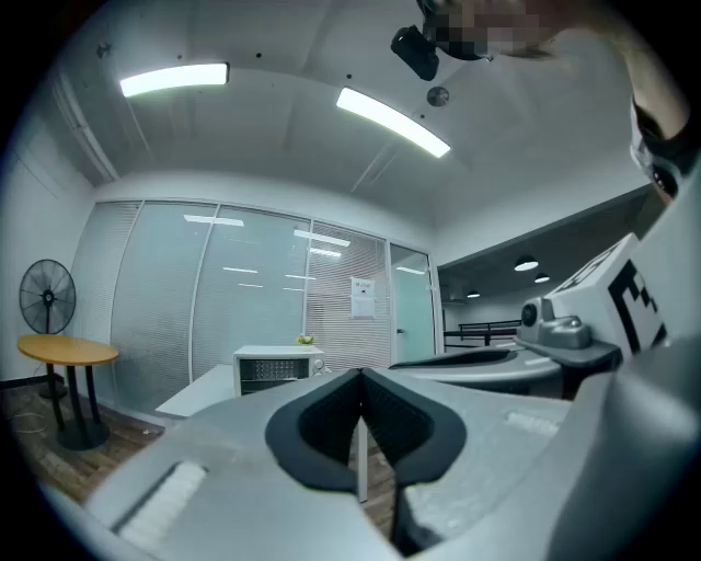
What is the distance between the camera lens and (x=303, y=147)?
6.701 ft

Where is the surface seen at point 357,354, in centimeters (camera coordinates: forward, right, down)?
(180.4, 3.7, 82.2)

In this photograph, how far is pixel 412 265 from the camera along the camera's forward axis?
2508 millimetres

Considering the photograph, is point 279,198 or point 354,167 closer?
point 279,198

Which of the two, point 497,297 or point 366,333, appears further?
point 497,297

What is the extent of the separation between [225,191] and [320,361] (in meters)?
2.13

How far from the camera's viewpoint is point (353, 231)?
211.7 cm

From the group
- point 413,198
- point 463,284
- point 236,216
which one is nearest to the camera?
point 236,216

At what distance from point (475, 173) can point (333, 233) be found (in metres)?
2.57

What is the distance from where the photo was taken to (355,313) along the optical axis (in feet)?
6.22

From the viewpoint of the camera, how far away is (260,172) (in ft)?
5.67

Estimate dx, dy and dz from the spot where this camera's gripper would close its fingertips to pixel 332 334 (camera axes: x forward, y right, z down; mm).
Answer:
(1617, -245, 507)

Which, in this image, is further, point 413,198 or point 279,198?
point 413,198

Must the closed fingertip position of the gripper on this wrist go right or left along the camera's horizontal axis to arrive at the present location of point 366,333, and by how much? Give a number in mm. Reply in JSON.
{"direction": "right", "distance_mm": 134}

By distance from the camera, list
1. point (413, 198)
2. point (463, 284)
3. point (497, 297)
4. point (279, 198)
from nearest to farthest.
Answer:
point (279, 198), point (413, 198), point (497, 297), point (463, 284)

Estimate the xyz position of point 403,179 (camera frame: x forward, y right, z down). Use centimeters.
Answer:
(256.3, 86.6, -183.4)

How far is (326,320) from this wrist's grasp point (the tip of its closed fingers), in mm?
1688

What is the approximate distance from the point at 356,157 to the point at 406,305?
2456 mm

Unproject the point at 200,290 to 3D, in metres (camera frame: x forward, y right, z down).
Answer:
(1.245, -1.470, 0.076)

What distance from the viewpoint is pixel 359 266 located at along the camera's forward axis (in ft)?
6.73

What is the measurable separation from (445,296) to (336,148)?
158.67 inches

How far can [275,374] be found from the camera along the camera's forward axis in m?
0.84

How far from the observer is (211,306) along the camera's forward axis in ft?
4.17

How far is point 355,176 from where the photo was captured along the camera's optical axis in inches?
92.77

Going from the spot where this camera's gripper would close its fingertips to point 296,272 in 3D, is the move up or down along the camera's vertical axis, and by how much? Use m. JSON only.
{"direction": "up", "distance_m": 0.168}

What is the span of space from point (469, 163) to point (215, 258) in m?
3.85

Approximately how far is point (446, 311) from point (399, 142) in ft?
12.96
